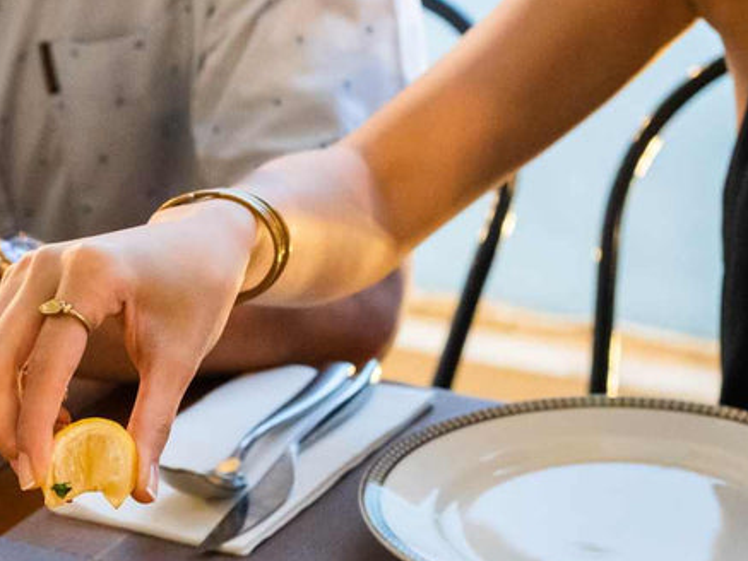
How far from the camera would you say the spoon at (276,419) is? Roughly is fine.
1.2 meters
